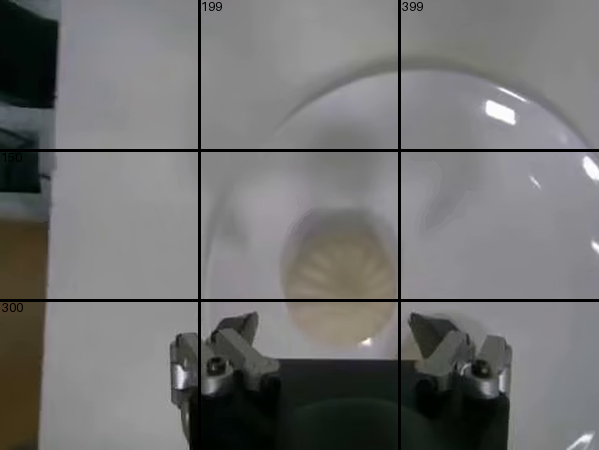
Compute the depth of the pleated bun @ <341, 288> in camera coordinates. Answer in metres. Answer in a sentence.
That's 0.291 m.

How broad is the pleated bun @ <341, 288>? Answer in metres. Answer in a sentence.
It's about 0.083 m across.

